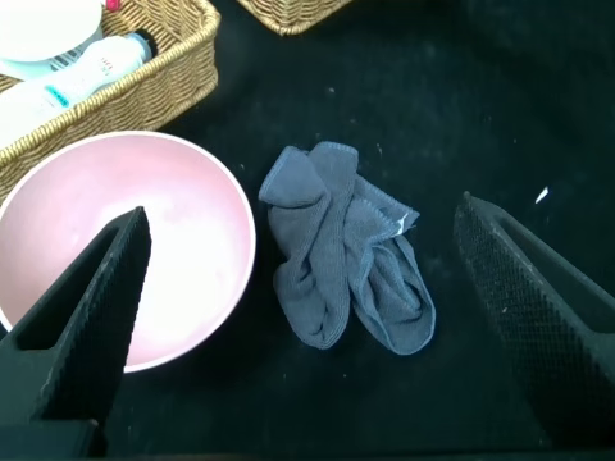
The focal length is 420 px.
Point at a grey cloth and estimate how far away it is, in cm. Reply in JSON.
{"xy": [347, 250], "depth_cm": 26.1}
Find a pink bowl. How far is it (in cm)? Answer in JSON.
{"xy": [187, 243], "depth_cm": 29.9}
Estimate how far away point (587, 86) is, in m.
0.41
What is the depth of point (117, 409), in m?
0.26
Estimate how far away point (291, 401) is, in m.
0.27
